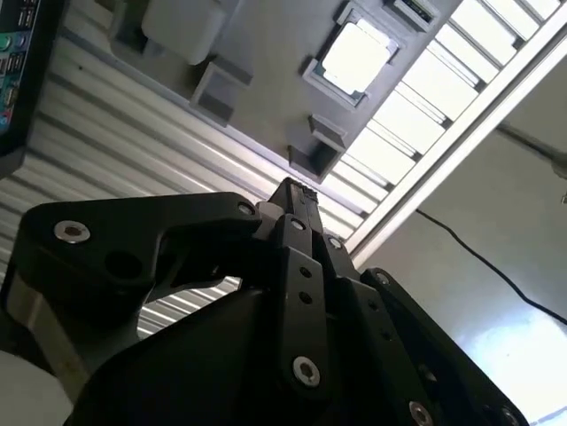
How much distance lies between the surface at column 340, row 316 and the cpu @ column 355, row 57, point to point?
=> 0.237 meters
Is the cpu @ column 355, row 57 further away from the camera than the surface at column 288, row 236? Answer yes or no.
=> yes
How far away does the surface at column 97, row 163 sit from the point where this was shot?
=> 0.342 meters
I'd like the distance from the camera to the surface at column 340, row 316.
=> 0.093 meters
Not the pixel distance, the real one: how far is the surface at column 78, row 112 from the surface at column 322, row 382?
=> 0.341 meters
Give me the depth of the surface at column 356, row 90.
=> 0.291 meters
